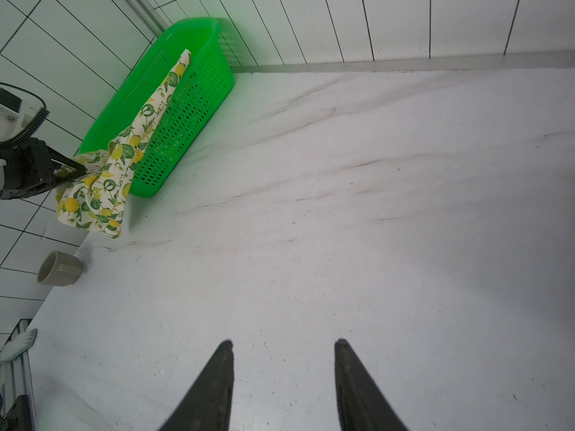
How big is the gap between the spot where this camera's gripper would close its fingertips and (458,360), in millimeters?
174

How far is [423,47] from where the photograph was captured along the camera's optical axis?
301 millimetres

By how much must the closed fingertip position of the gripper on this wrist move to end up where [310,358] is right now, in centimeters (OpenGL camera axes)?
(2.5, -8.2, -14.4)

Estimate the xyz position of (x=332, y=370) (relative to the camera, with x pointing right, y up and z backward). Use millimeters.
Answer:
(42, -135, -226)

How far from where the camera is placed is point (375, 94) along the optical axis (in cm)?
32.3

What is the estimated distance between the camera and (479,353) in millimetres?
186

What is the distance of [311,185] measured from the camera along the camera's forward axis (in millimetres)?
315

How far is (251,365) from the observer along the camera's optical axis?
263mm

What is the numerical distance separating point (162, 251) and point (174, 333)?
0.450 ft

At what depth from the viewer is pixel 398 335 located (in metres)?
0.213

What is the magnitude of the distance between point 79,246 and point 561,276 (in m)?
0.842

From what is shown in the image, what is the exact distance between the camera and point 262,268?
303 mm

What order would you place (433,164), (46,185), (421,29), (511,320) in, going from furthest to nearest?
(46,185)
(421,29)
(433,164)
(511,320)

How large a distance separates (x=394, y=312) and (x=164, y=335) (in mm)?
304

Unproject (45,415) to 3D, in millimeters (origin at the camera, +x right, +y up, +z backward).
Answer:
(-399, -310, -390)

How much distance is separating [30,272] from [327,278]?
69.9cm

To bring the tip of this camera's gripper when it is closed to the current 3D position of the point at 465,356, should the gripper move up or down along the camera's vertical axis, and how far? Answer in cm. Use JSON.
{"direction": "down", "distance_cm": 5.2}

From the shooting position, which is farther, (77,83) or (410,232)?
(77,83)

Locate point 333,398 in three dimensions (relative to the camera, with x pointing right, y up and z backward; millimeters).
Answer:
(41, -154, -218)

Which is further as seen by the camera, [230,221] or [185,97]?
[185,97]

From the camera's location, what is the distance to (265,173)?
36.3 cm

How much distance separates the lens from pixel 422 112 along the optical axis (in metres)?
0.283

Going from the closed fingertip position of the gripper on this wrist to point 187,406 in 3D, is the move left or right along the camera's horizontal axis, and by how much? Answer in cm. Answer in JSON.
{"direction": "left", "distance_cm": 2.4}

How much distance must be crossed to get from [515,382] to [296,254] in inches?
7.89

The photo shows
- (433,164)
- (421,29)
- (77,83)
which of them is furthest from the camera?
(77,83)

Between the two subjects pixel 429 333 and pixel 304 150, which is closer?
pixel 429 333

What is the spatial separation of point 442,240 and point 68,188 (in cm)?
54.9
